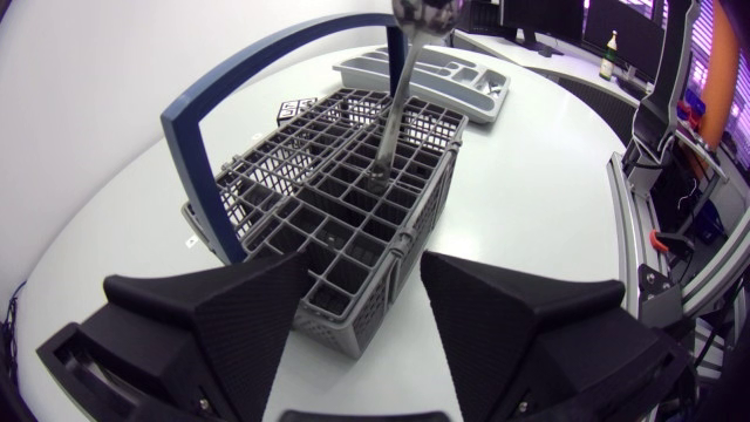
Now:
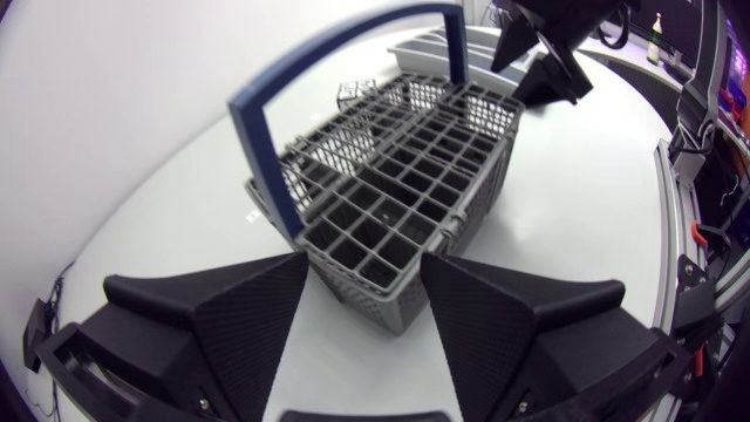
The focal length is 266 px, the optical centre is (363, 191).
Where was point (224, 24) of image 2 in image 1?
[171, 37]
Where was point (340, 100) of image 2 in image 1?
[280, 119]
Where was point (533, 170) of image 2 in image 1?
[478, 186]
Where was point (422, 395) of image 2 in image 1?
hidden
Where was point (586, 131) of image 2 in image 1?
[532, 144]
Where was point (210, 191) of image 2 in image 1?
[150, 215]
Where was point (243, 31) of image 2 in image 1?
[189, 45]
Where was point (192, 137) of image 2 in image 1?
[135, 157]
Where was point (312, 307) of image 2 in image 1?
hidden
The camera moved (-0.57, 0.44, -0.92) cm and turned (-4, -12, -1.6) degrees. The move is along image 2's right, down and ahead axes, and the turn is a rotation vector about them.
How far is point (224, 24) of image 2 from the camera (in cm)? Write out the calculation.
Same point in image 1: (171, 37)
Lens distortion: too large to triangulate
Estimated depth ≈ 47.7 cm
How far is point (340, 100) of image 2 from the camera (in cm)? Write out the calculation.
Same point in image 1: (280, 119)
Lens distortion: small
Corrected for the turn = (280, 119) rotated by (4, 12, 1.6) degrees = (339, 101)
Parallax in x = 339 - 340 = -1 px, too small to triangulate
Estimated depth ≈ 39.0 cm
